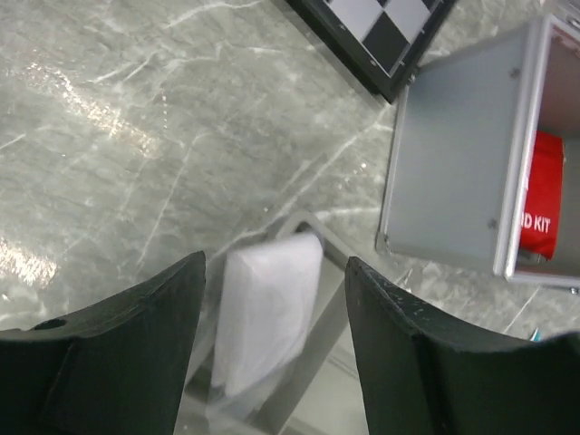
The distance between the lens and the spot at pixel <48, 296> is 8.2 in.
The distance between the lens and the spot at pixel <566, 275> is 9.3 in.
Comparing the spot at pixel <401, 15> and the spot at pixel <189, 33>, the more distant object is the spot at pixel <401, 15>.
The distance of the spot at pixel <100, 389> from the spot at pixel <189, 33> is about 8.9 in.
